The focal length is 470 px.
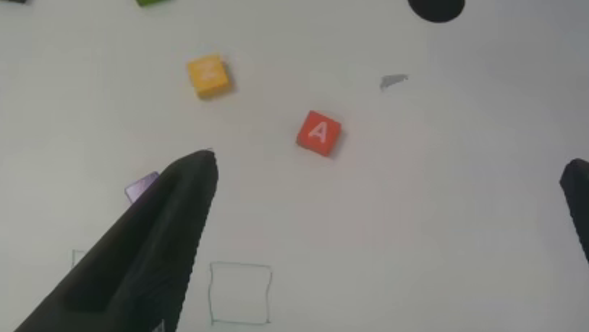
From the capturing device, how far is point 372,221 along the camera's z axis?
40.3 centimetres

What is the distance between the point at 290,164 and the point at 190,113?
100mm

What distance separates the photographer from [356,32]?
454 mm

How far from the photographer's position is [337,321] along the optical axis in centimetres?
38.0

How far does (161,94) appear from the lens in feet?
1.439

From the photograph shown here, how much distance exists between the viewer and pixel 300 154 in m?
0.421

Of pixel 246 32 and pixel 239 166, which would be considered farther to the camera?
pixel 246 32

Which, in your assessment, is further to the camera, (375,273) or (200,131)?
(200,131)

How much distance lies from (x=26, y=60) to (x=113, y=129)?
0.337 feet

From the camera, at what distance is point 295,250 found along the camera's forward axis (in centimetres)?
39.7

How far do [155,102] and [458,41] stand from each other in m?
0.290

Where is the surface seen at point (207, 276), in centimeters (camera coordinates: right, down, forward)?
(-7.0, 9.1, 39.3)

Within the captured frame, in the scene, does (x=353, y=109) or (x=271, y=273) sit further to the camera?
(x=353, y=109)

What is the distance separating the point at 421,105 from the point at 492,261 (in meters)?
0.156

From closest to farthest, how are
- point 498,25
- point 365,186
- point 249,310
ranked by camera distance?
point 249,310 < point 365,186 < point 498,25

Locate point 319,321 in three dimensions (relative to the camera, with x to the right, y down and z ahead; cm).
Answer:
(2.1, 12.8, 38.1)

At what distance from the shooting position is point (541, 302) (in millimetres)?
379

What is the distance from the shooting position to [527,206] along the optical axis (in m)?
0.403

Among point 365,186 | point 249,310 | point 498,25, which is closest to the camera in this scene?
point 249,310

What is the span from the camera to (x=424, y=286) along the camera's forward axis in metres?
0.386

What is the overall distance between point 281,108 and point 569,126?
275 mm

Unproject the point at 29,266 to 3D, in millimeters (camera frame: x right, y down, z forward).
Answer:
(-211, 81, 399)

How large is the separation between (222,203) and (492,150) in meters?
0.249
